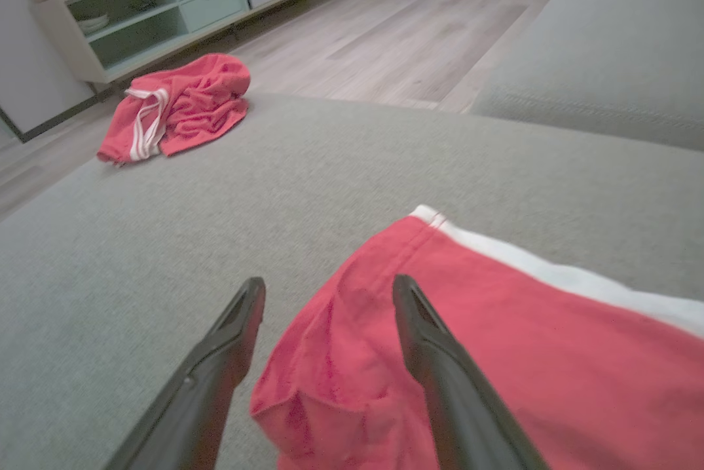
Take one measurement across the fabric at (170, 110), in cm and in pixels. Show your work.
Actual span ≈ 19.2 cm
Edges: (108, 132), (248, 85)
Span in the image = √((248 − 108)² + (132 − 85)²) = 148 px
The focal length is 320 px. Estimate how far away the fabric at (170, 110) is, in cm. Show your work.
Depth = focal length × actual span ÷ span in the image = 320 × 19.2 ÷ 148 = 41.5 cm
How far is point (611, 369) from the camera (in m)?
0.109
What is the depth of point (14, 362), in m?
0.239
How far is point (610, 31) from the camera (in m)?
0.436
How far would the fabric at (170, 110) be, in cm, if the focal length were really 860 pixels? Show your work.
Depth = focal length × actual span ÷ span in the image = 860 × 19.2 ÷ 148 = 111.6 cm
